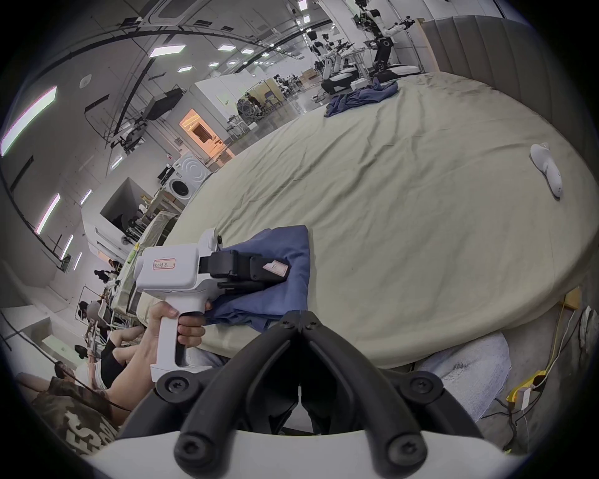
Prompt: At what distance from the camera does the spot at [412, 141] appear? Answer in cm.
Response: 29.7 cm

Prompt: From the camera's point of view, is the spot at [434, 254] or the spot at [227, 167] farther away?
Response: the spot at [227, 167]

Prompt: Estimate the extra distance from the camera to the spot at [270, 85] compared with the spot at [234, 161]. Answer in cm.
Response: 381.5 cm

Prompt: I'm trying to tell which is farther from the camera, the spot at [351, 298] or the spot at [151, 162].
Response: the spot at [151, 162]

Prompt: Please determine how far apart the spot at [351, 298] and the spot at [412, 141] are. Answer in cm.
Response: 35.3 cm

